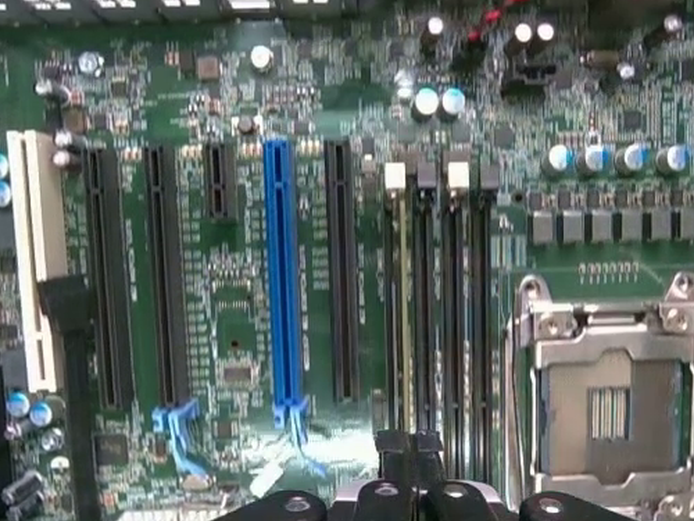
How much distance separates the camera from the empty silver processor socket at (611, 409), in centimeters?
About 19.3 cm
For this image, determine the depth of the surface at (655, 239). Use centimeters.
About 18.6 cm
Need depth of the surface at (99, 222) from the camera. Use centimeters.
About 19.3 cm
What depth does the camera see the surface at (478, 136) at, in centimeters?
About 19.2 cm
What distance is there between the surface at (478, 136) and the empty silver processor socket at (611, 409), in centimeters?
About 11.0 cm
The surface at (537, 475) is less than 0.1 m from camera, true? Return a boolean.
False
